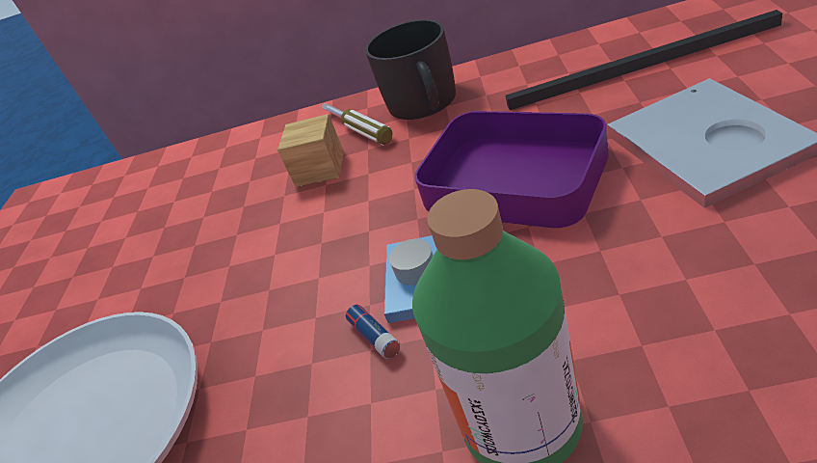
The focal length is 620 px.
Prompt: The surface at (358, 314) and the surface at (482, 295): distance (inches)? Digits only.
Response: 8

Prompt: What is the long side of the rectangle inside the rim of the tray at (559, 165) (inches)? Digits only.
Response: 5

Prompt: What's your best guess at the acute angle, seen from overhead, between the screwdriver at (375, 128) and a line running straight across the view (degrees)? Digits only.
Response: 52

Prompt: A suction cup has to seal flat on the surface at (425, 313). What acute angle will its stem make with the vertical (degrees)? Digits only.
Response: 56

